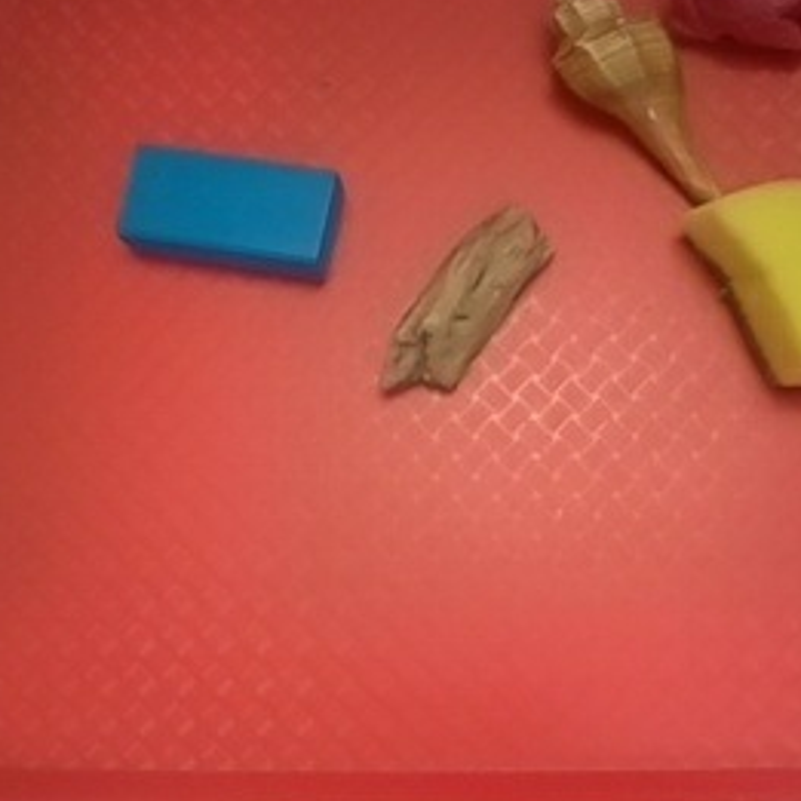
Please check if the sponge at x=197, y=204's width goes beyond 6 centimetres.
A) Yes B) No
B

How long is it, the sponge at x=197, y=204?
A) 10 centimetres B) 6 centimetres C) 16 centimetres
B

